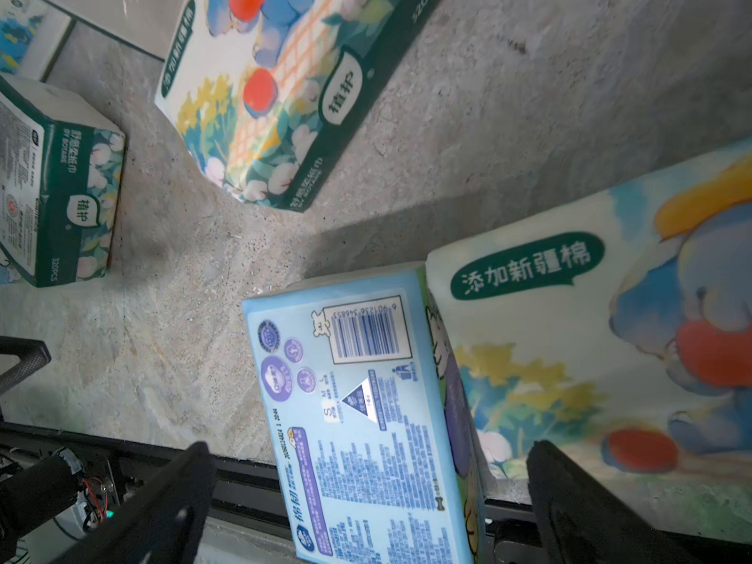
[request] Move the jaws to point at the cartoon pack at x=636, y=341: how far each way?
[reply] Right 8.2 centimetres, up 2.9 centimetres.
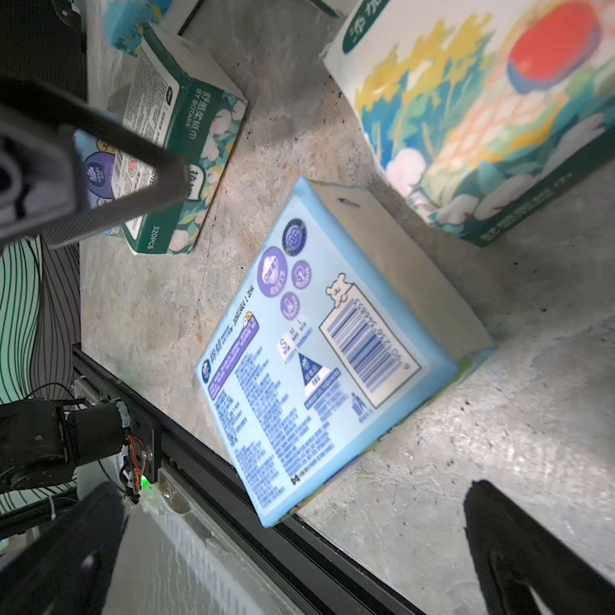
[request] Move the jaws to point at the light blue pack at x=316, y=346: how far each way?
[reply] Right 1.2 centimetres, up 1.0 centimetres.
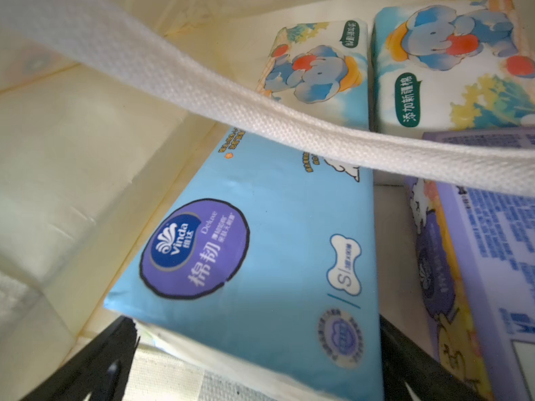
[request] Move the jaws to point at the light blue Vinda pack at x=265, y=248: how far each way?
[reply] Right 0.8 centimetres, up 2.8 centimetres.
